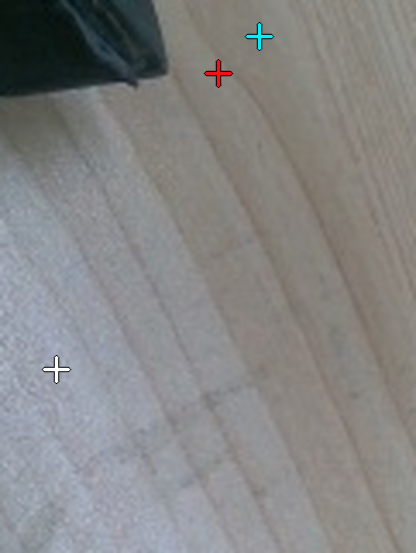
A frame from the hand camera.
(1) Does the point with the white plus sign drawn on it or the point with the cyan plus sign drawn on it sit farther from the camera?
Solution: The point with the cyan plus sign drawn on it
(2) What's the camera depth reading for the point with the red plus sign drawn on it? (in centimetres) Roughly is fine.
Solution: 12cm
